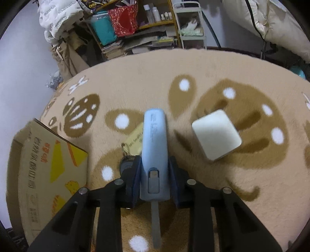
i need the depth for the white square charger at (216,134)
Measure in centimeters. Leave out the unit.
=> 11.8
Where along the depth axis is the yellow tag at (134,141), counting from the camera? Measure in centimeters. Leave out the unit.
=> 15.8
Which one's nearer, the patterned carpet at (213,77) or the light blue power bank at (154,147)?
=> light blue power bank
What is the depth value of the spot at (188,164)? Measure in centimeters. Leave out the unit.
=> 13.2
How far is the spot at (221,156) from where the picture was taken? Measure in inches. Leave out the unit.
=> 4.4
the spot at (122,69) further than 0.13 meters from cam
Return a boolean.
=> true
